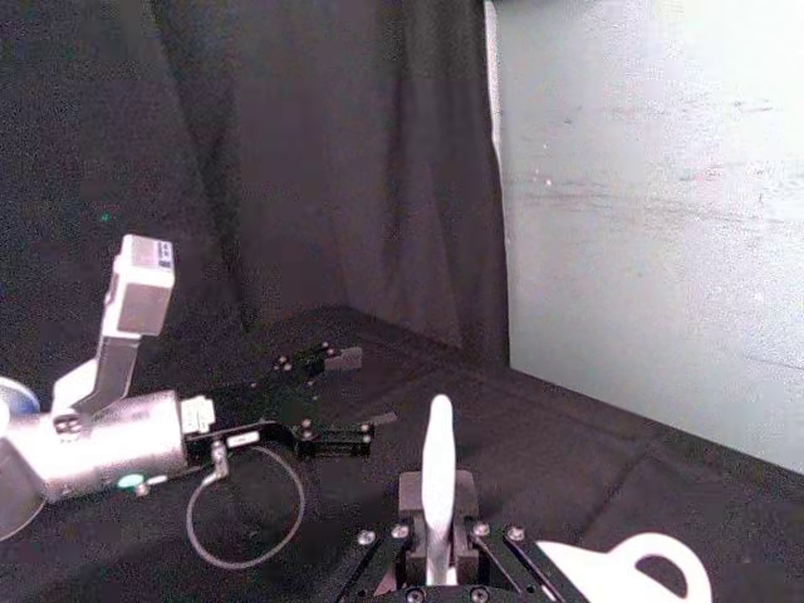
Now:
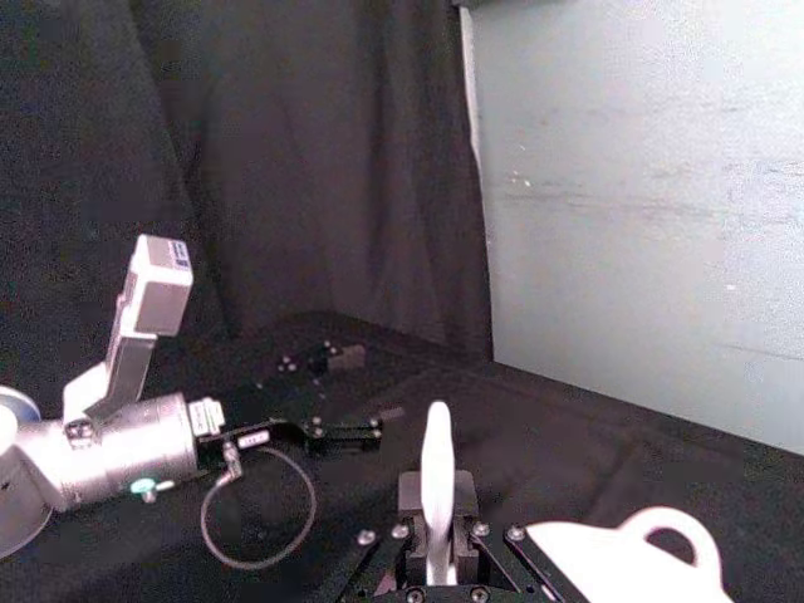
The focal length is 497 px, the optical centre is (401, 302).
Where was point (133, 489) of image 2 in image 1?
[121, 484]
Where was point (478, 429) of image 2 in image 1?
[480, 435]
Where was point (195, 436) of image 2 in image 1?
[183, 434]
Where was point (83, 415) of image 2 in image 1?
[71, 410]
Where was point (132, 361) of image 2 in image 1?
[116, 359]
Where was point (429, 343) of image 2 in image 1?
[439, 344]
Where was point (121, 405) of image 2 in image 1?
[108, 401]
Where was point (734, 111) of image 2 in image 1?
[769, 111]
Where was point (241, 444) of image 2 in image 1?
[231, 443]
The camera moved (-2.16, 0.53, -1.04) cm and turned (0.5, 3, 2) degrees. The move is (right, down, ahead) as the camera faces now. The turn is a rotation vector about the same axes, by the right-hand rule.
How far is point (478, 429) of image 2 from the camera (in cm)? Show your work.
In image 1: (480, 435)
Lens distortion: small
With the camera's turn undone = (480, 435) rotated by (-0.5, -3, -2) degrees = (458, 436)
Shift in x = 458 - 478 = -20 px
Pixels from centre = 458 - 401 = 57 px
Depth = (focal length · move right - pixels from centre · move ahead) / shift = (497 · (-2.16) - 57 · (-1.04)) / (-20) = (-1073.52 - (-59.28)) / (-20) = -1014.24 / (-20) = 50.7 cm
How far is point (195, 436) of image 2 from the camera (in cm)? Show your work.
In image 1: (183, 434)
Lens distortion: small
With the camera's turn undone = (183, 434) rotated by (-0.5, -3, -2) degrees = (156, 450)
Shift in x = 156 - 195 = -39 px
Pixels from centre = 156 - 401 = -245 px
Depth = (focal length · move right - pixels from centre · move ahead) / shift = (497 · (-2.16) - (-245) · (-1.04)) / (-39) = (-1073.52 - 254.8) / (-39) = -1328.32 / (-39) = 34.1 cm
